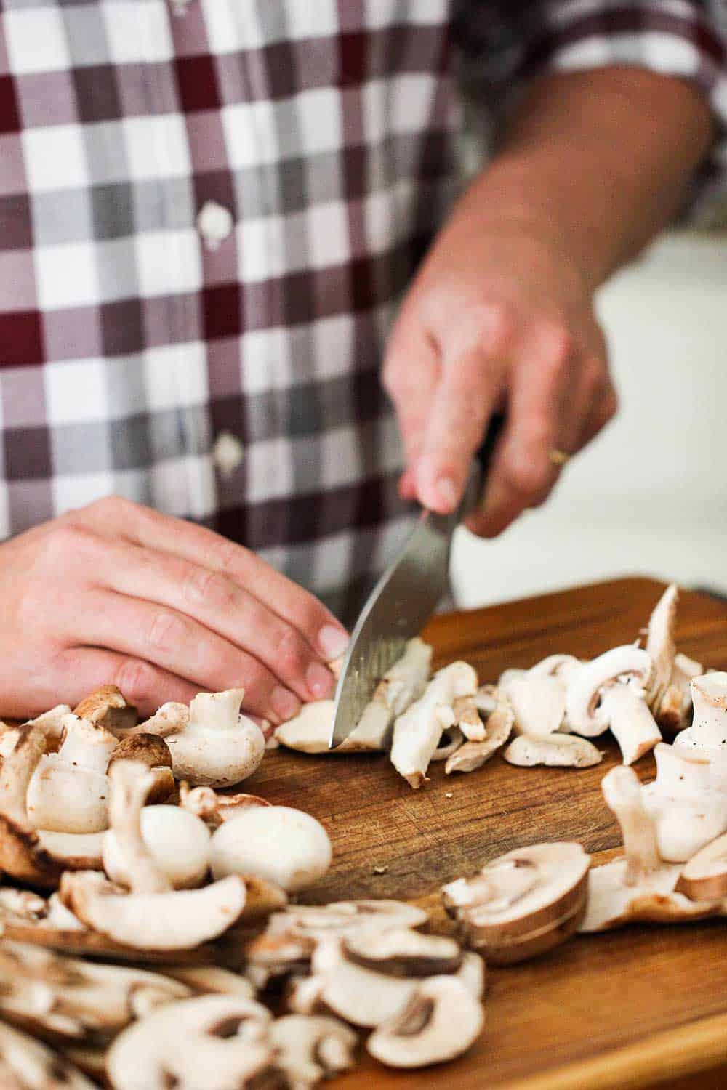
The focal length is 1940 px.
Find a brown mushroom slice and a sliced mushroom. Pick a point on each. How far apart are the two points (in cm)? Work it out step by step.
Brown mushroom slice: at (521, 897), depth ≈ 63.3 cm
Sliced mushroom: at (637, 869), depth ≈ 66.2 cm
Difference across the image ≈ 4.2 cm
Depth difference = 66.2 − 63.3 = 2.9 cm
Total distance = √(difference across the image² + depth difference²) = √(4.2² + 2.9²) = 5.1 cm
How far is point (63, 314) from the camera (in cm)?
96.7
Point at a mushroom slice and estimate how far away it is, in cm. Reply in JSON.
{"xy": [154, 910], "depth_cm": 60.4}
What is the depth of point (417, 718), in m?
0.783
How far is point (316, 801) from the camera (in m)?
0.750
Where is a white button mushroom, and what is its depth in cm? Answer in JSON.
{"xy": [272, 847], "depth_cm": 65.1}
